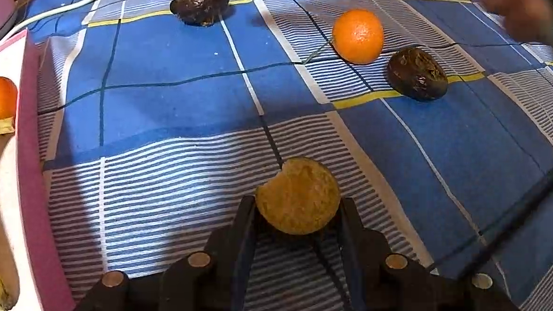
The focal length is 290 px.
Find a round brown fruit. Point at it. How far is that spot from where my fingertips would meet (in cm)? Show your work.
Where the fingertips would meet: pixel (295, 204), depth ≈ 13.1 cm
Round brown fruit: pixel (298, 195), depth ≈ 10.6 cm
Forward = object depth - fingertip depth = 10.6 - 13.1 = -2.5 cm
Right of the fingertips ≈ 0.1 cm
Down from the fingertips ≈ -1.0 cm
Total distance = sqrt(forward^2 + right^2 + down^2) = sqrt((-2.5)^2 + 0.1^2 + (-1.0)^2) = 2.7 cm
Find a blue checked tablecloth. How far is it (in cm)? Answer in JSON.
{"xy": [184, 84], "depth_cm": 17.5}
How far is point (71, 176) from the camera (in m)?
0.119
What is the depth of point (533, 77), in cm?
25.0
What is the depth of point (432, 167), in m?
0.151
